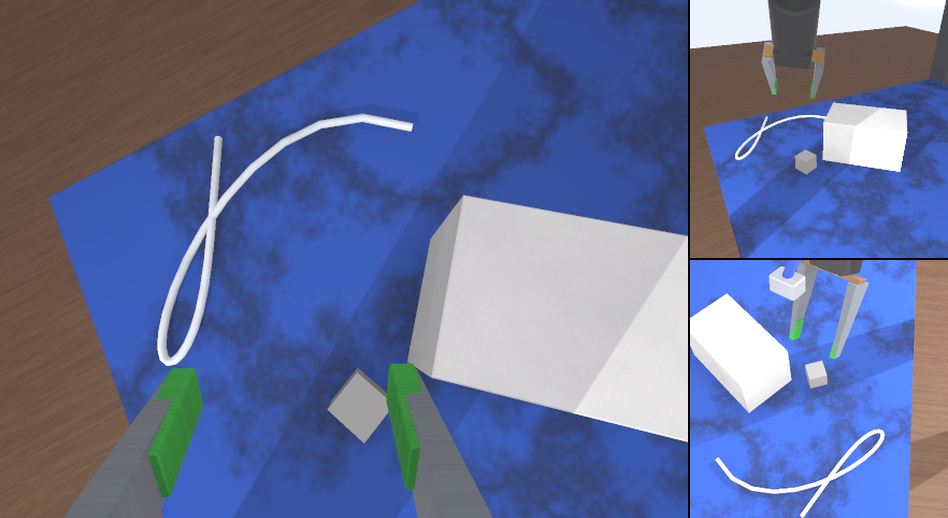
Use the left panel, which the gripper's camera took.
Input: Between the box at (609, 323) and the block at (359, 405), which is further from where the shot was taken?
a) the block
b) the box
Output: a
Input: How far does the camera sit from the surface at (74, 344)?
a) 51.1cm
b) 214.6cm
c) 104.7cm
Output: c
Input: Find the distance between the surface at (408, 43) and the camera.
a) 59.3cm
b) 32.8cm
Output: b
